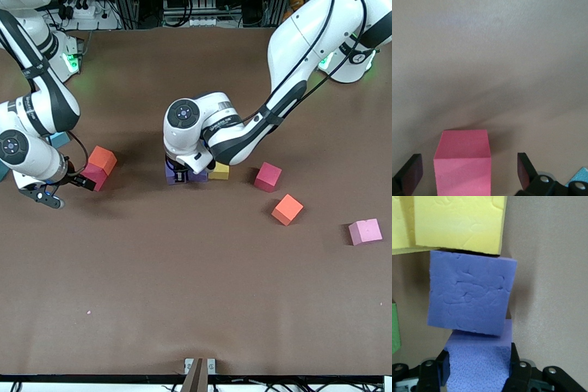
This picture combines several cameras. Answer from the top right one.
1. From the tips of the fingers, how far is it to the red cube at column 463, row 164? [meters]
0.013 m, roughly.
